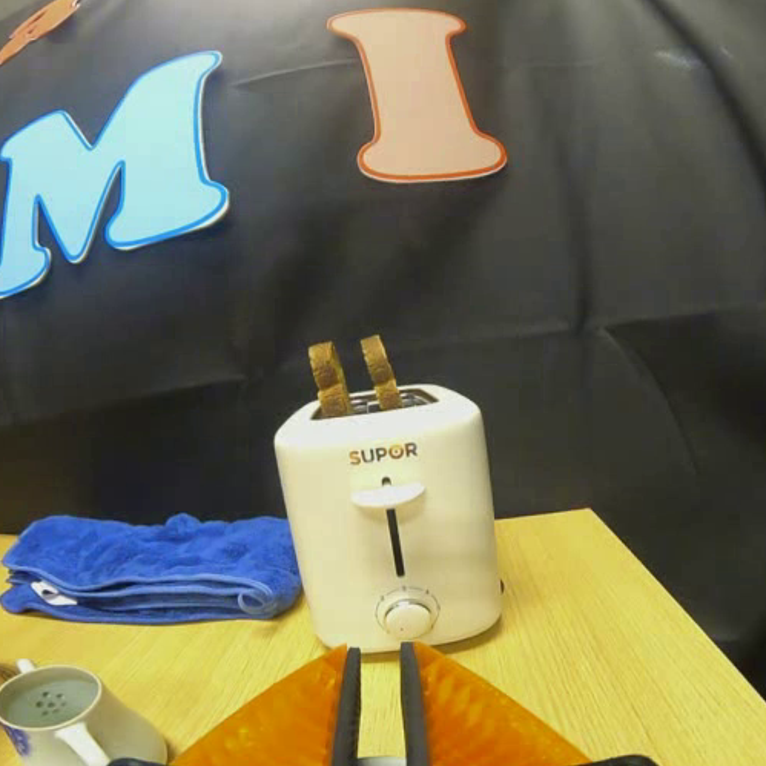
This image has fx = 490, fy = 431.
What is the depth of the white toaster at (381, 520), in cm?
27.5
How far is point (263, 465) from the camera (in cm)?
50.1
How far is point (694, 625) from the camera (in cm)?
24.2
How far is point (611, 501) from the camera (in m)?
0.47
